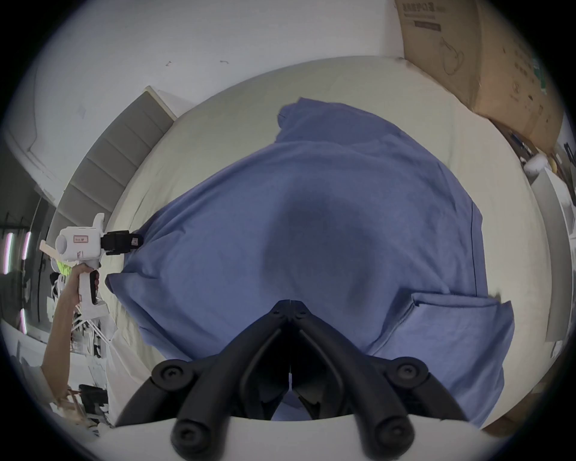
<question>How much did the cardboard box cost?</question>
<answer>The photo can't show what the cardboard box cost.</answer>
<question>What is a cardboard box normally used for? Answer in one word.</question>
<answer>Storage</answer>
<question>What's the distance to the blue shirt seen at column 326, row 237 from the camera position? Answer in a sentence.</question>
<answer>The range from the camera to the blue shirt seen at column 326, row 237 is 17.1 cm.</answer>
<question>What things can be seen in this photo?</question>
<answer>Blue cloth garment, pale table, cardboard box, black gripper, a person's arm, white handheld device.</answer>
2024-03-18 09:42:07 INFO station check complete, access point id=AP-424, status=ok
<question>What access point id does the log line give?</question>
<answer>The access point id in the log line is AP-424.</answer>
<question>Which is further off, the spot at pixel column 172, row 338 or the spot at pixel column 175, row 252? Answer in a sentence.</question>
<answer>When the spot at pixel column 172, row 338 and the spot at pixel column 175, row 252 are compared by camera distance, the farther is the spot at pixel column 175, row 252.</answer>
